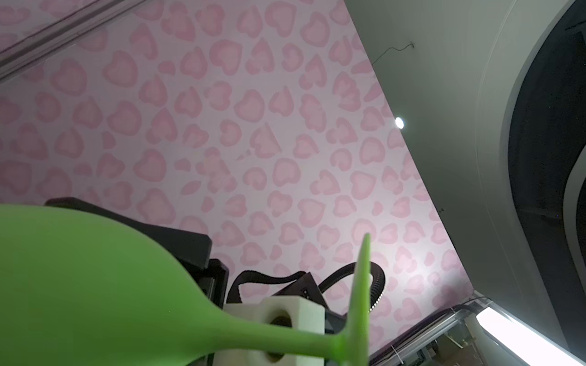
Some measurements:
(1) How far are the surface at (283,105) and the surface at (62,49) from each other?
Solution: about 47.5 centimetres
(2) Does the surface at (299,151) sit beyond the 100 centimetres mark from the camera? Reply YES or NO.
Solution: NO
(3) Distance of the surface at (101,204) from the lens?
Solution: about 74.4 centimetres
(4) Give the depth of the surface at (62,49) relative to the camera.
Solution: about 70.6 centimetres
(5) What's the depth of the surface at (302,51) in this frame?
Solution: about 75.4 centimetres
(6) How far away from the viewer does the surface at (283,105) sit?
Solution: about 76.4 centimetres
(7) What's the depth to the surface at (218,166)?
Solution: about 76.3 centimetres
(8) Checking: how far is the surface at (299,151) from the surface at (101,204)?
Solution: about 47.2 centimetres
